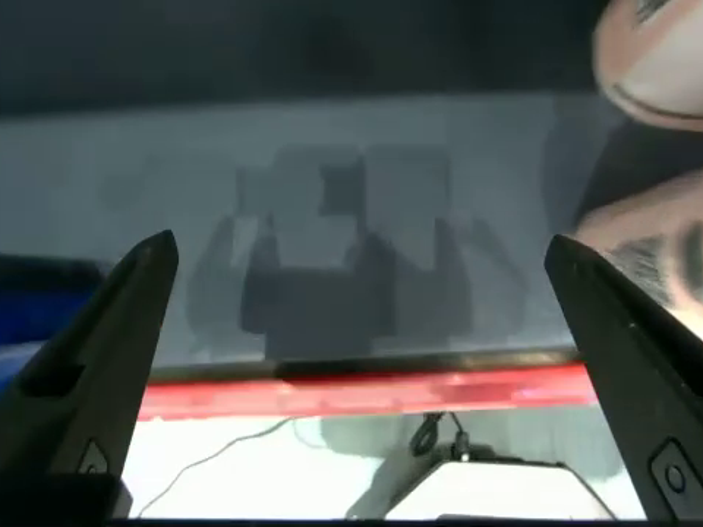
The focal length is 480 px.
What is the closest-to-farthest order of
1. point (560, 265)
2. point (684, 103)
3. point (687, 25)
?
point (560, 265)
point (687, 25)
point (684, 103)

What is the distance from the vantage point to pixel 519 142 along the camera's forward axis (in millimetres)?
257

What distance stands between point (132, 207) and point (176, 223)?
25 mm

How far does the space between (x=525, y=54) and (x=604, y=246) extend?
0.120m

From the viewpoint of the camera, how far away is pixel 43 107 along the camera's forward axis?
0.823 feet

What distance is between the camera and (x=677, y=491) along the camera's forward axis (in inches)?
3.26

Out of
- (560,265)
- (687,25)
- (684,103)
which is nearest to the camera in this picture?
(560,265)

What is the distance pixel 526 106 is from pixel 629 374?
20.0cm

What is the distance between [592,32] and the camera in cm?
27.1

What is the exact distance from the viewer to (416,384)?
9.11 inches

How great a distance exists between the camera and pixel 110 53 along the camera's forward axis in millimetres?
259

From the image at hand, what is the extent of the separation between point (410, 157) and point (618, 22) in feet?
0.374

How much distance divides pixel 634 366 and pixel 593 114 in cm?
21.0

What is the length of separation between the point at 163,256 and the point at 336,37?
0.194 meters

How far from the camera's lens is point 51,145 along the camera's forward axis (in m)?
0.246

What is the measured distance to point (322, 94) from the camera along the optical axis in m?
0.258

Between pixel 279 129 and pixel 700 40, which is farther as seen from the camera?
pixel 279 129

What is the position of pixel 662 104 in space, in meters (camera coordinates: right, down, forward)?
(0.154, -0.078, 0.245)

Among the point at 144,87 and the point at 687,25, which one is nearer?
the point at 687,25

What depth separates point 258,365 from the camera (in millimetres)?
227

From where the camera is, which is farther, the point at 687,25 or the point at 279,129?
the point at 279,129

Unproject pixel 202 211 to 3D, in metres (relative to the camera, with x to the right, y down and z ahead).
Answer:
(-0.075, -0.026, 0.242)

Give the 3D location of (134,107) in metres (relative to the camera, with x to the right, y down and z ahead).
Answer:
(-0.115, -0.083, 0.253)
